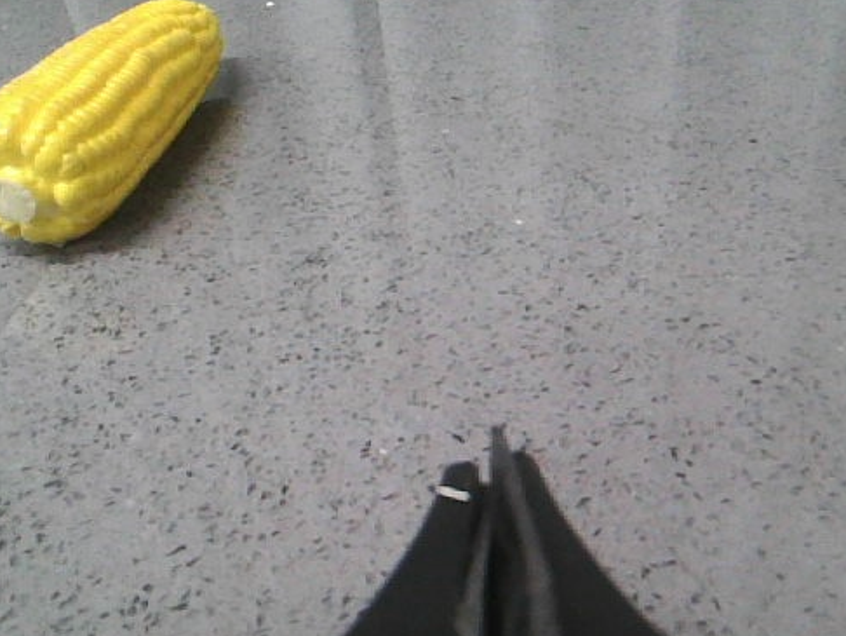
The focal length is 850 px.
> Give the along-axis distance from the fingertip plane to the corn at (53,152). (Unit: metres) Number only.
0.158
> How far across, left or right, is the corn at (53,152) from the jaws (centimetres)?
left by 13.2
